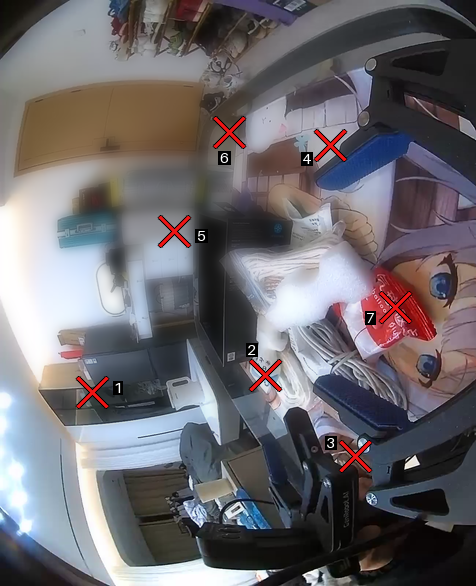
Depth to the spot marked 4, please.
Approximately 171 mm
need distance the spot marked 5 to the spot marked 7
Approximately 1983 mm
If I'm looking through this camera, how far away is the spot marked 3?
Approximately 167 mm
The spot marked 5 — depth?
Approximately 1877 mm
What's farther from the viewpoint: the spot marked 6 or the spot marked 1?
The spot marked 1
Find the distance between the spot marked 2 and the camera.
Approximately 241 mm
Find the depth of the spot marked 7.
Approximately 118 mm
